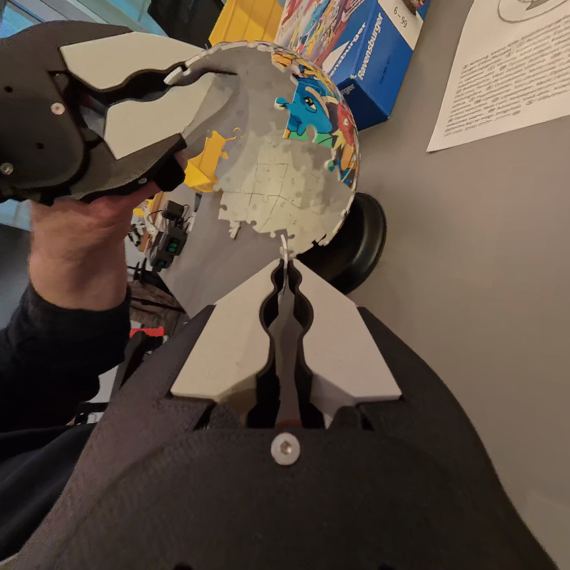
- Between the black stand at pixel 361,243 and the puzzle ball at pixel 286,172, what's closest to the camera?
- The black stand
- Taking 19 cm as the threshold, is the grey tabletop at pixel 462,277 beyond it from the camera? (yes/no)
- No
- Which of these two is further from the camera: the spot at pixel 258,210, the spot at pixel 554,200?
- The spot at pixel 258,210
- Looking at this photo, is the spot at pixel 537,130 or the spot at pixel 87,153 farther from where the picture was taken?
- The spot at pixel 87,153
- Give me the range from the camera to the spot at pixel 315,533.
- Around 3.9 cm
